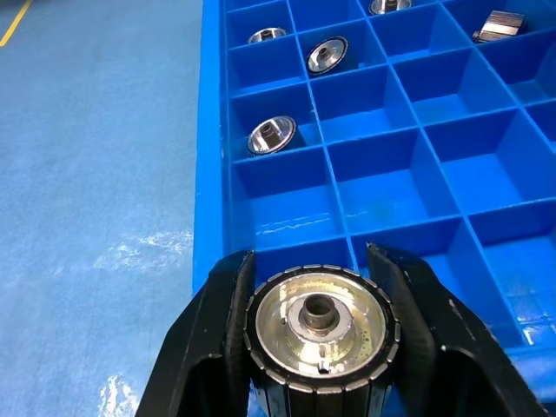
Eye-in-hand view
closer to viewer point (499, 208) vs point (285, 341): Point (285, 341).
point (430, 294) distance from viewpoint: 2.8 in.
point (180, 175) distance to camera: 10.0 in.
range to point (162, 300): 8.0 in.
camera range to point (160, 300): 8.0 in.
d(point (430, 294), point (499, 208)): 4.2 in.
estimated depth of point (220, 94): 7.9 in.
real distance point (160, 300) to point (285, 341): 5.8 in.
